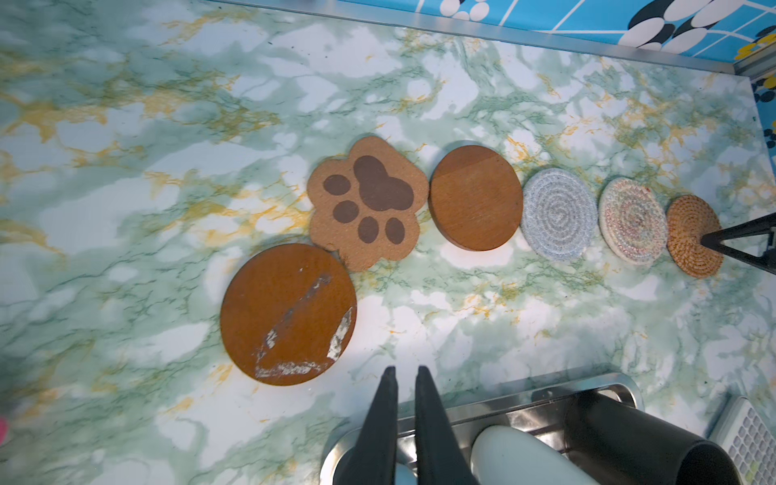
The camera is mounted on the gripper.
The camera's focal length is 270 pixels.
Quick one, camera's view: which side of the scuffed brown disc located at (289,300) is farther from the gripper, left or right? Left
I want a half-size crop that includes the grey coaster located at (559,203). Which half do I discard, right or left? Left
